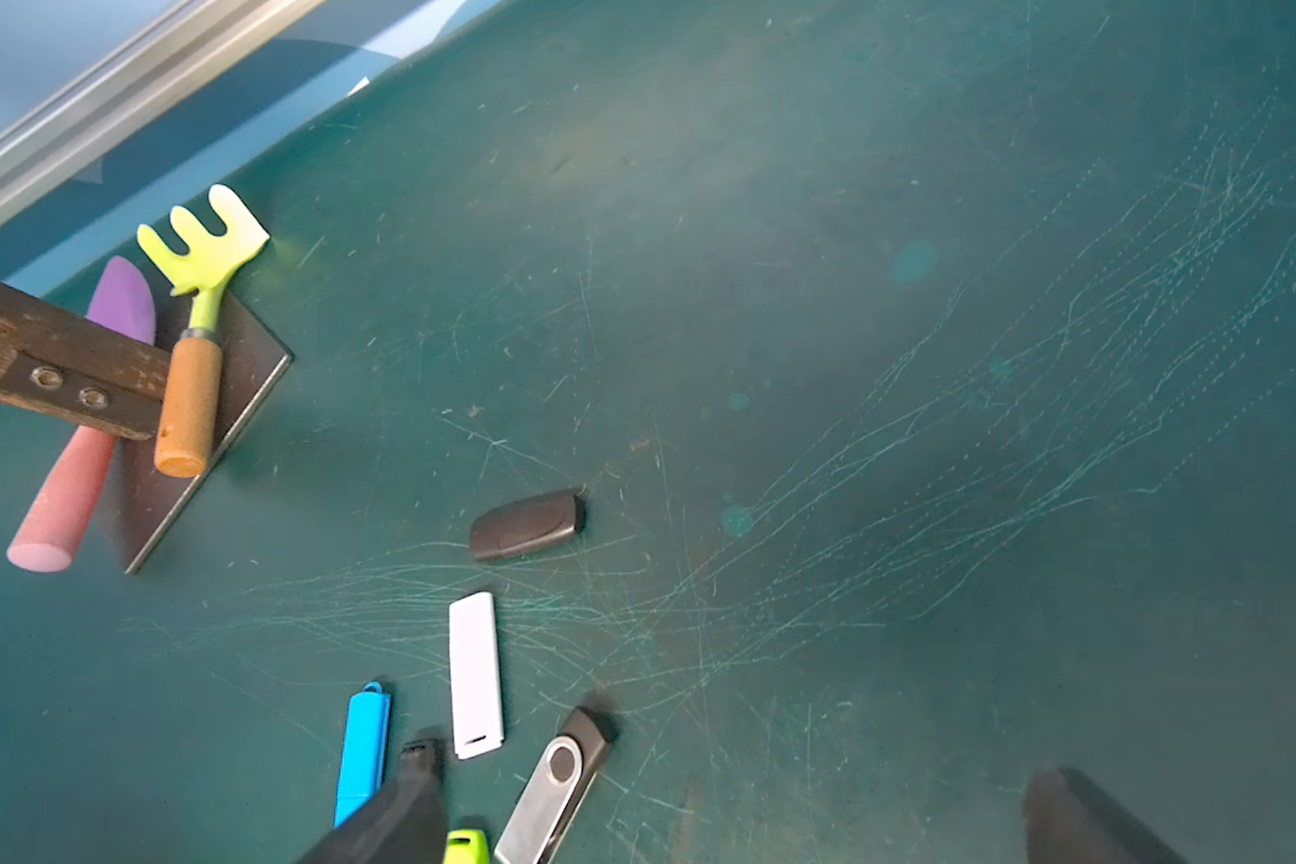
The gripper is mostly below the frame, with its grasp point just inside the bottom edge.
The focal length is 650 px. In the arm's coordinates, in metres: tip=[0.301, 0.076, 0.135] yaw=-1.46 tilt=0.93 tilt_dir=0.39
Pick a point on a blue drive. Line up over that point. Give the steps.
Blue drive: pixel (369, 711)
Where the gripper would land: (862, 798)
Gap right in the image ≈ -0.204 m
Gap up in the image ≈ 0.028 m
Image right, in the arm's axes = (cos(yaw), sin(yaw)) = (cos(-1.46), sin(-1.46)) = (0.111, -0.994)
Image up, in the arm's axes = (-sin(yaw), cos(yaw)) = (0.994, 0.111)
Move = gap right * image right + gap up * image up = -0.204 * (0.111, -0.994) + 0.028 * (0.994, 0.111) = (0.005, 0.206) m
Goal = tip + move = (0.301, 0.076) + (0.005, 0.206) = (0.306, 0.282) m
Length of the move = sqrt(0.005^2 + 0.206^2) = 0.206 m
Lined up before the move (within 0.02 m)? 0.206 >= 0.02, so no
